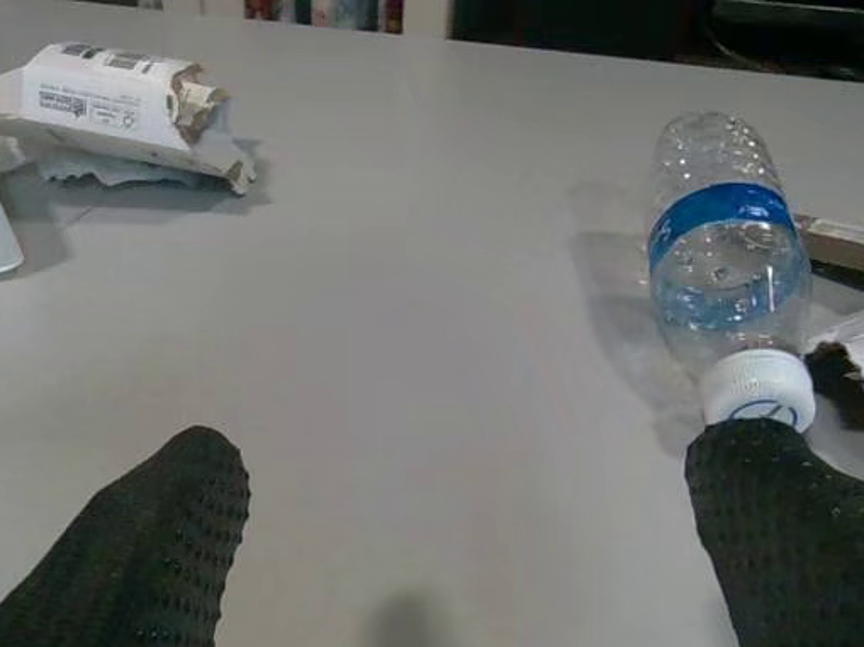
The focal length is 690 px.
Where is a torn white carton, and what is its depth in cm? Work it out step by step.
Position in the image: (78, 97)
Edge pixels: (114, 155), (139, 53)
Size in the image = √((139 − 114)² + (155 − 53)²) = 105 px
Physical size ≈ 4.4 cm
Depth = focal length × physical size ÷ size in the image = 690 × 4.4 ÷ 105 = 28.9 cm
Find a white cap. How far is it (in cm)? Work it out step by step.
Position in the image: (757, 382)
Edge pixels: (700, 383), (811, 391)
Size in the image = √((811 − 700)² + (391 − 383)²) = 111 px
Physical size ≈ 3.0 cm
Depth = focal length × physical size ÷ size in the image = 690 × 3.0 ÷ 111 = 18.6 cm
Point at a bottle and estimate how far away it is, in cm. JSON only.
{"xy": [729, 258], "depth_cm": 22.5}
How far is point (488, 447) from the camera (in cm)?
19.9
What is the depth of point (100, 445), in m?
0.190
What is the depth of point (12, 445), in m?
0.189
